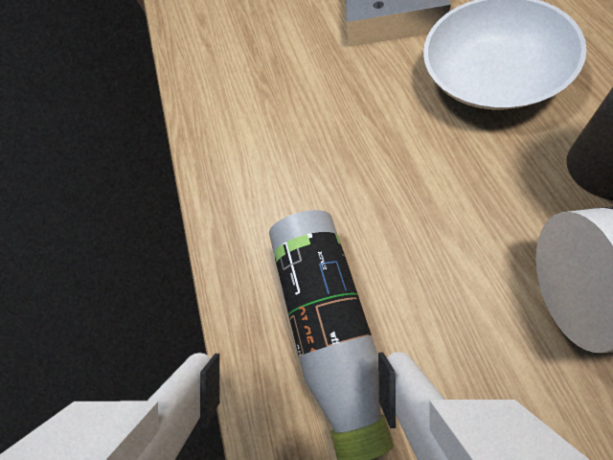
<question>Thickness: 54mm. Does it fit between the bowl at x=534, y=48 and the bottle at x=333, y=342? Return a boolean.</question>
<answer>true</answer>
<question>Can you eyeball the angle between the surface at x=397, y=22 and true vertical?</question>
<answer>~0 deg</answer>
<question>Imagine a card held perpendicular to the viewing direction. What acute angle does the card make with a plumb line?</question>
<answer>~67 deg</answer>
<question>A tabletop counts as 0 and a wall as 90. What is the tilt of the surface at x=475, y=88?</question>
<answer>~0 deg</answer>
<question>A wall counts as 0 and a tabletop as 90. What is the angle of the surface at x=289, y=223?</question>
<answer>~80 deg</answer>
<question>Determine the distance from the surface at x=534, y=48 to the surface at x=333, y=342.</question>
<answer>~262mm</answer>
